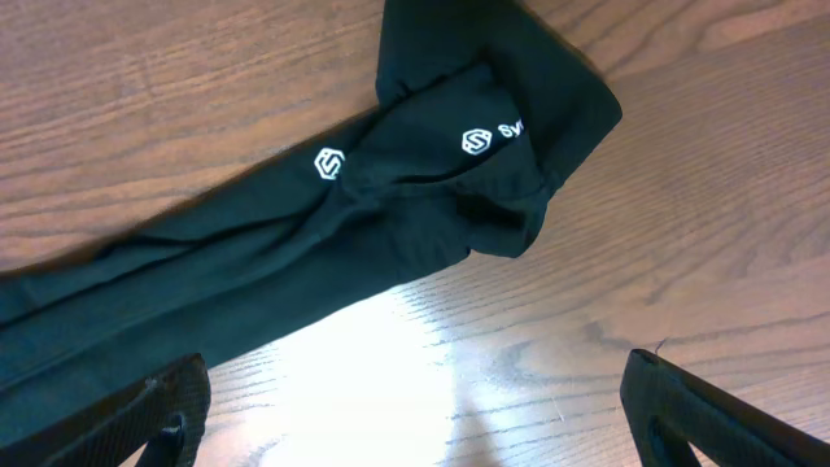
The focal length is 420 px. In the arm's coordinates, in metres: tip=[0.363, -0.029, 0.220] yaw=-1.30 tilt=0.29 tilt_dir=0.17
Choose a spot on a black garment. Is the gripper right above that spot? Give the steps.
Black garment: pixel (298, 241)
Where the gripper would land: (403, 239)
Gap right in the image ≈ -0.077 m
Gap up in the image ≈ -0.002 m
Image right, in the arm's axes = (cos(yaw), sin(yaw)) = (cos(-1.30), sin(-1.30)) = (0.267, -0.964)
Image up, in the arm's axes = (-sin(yaw), cos(yaw)) = (0.964, 0.267)
Move = gap right × image right + gap up × image up = -0.077 × (0.267, -0.964) + (-0.002) × (0.964, 0.267) = (-0.022, 0.074) m
Goal = tip + move = (0.363, -0.029) + (-0.022, 0.074) = (0.341, 0.045) m
Length of the move = √((-0.022)² + 0.074²) = 0.077 m
Lined up (within 0.02 m)? 0.077 ≥ 0.02, so no
